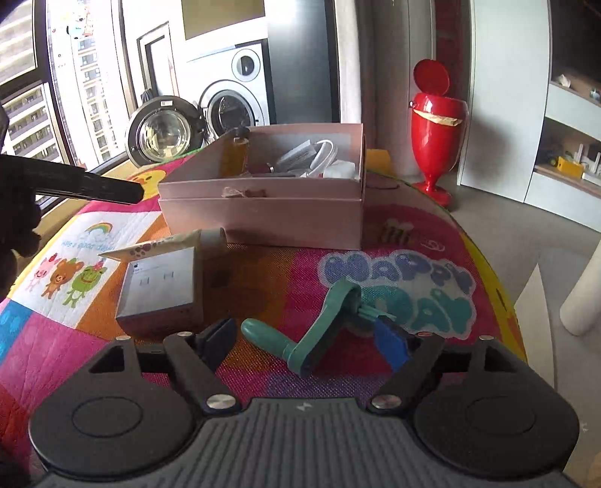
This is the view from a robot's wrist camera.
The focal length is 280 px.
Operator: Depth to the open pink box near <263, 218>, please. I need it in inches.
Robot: approx. 9.6 in
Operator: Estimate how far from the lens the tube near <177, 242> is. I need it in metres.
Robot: approx. 0.233 m
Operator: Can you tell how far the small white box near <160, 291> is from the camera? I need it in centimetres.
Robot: approx. 19.3 cm
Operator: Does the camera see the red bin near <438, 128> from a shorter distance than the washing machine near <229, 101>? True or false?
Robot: true
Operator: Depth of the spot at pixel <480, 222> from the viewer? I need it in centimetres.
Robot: approx. 118.8 cm
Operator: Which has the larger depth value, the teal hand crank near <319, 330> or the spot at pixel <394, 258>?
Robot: the spot at pixel <394, 258>
